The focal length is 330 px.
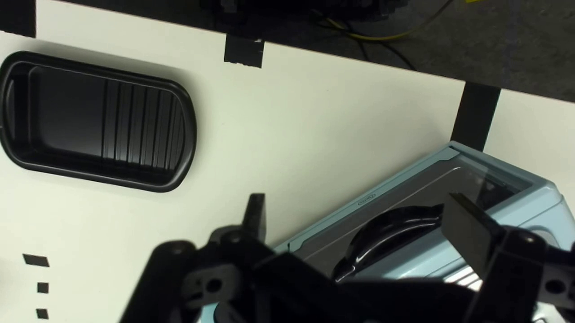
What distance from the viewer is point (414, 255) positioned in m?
0.288

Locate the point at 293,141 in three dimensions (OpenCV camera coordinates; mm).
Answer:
(6, -30, 464)

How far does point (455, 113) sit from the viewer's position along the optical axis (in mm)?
456

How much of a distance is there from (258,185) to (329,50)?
33.16 inches

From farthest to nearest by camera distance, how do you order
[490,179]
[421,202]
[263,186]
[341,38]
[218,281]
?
[341,38]
[263,186]
[421,202]
[490,179]
[218,281]

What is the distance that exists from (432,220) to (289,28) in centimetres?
102.0

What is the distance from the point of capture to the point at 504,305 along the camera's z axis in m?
0.076

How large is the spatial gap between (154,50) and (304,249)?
1.069ft

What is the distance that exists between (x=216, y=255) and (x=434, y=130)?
42.3cm

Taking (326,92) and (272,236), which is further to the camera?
(272,236)

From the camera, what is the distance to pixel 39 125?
1.480 feet

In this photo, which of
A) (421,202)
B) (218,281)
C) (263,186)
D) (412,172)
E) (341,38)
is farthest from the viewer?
(341,38)

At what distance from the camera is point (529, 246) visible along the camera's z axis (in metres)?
0.110

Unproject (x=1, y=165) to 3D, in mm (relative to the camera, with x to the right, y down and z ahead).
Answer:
(-410, 4, 470)

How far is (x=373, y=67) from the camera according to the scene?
0.441 meters

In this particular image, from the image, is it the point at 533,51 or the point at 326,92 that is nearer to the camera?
the point at 326,92

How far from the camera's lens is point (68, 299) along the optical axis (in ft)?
1.741

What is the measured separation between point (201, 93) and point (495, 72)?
1.176 metres

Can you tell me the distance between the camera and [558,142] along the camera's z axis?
466 mm

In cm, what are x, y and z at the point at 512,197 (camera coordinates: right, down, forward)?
(19.0, 3.0, 28.2)

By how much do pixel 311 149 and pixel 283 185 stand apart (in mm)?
67

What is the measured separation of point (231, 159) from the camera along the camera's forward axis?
1.541 ft

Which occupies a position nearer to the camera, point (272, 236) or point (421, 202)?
point (421, 202)
